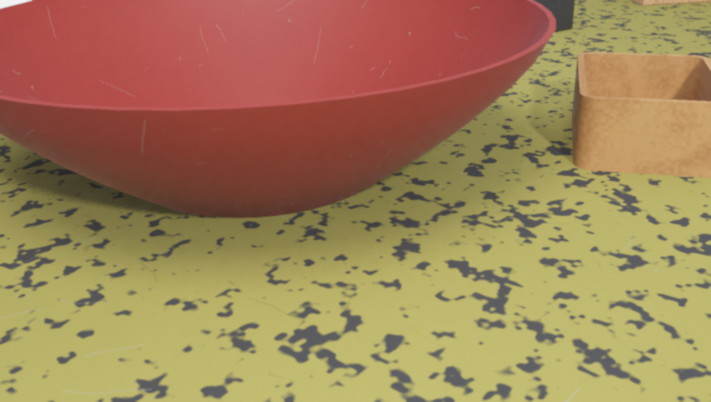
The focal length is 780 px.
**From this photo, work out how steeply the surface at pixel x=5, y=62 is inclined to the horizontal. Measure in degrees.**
47

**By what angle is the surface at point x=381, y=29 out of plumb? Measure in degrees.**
44

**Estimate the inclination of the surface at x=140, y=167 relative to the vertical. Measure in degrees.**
44

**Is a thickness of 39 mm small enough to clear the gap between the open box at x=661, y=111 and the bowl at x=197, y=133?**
No

